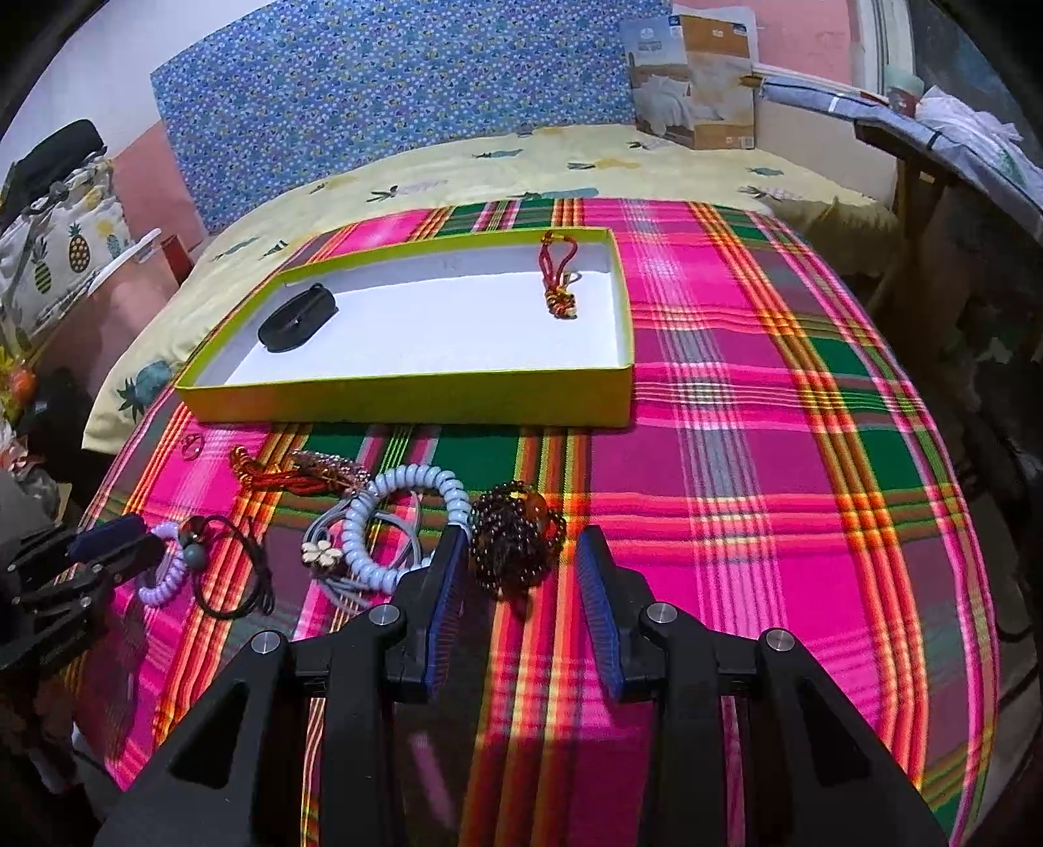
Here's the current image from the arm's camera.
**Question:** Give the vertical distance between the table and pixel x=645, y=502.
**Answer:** 0.0 centimeters

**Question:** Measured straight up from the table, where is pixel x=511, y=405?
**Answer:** 1.5 centimeters

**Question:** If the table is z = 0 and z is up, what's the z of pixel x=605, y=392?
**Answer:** 2.2 centimeters

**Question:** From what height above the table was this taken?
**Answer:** 13.2 centimeters

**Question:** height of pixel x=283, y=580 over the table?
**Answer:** 0.0 centimeters

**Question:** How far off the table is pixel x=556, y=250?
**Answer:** 2.0 centimeters

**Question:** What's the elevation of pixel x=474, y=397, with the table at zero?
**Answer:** 2.0 centimeters

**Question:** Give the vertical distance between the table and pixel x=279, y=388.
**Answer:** 3.0 centimeters

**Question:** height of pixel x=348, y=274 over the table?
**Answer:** 1.6 centimeters

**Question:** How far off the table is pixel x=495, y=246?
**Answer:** 2.3 centimeters

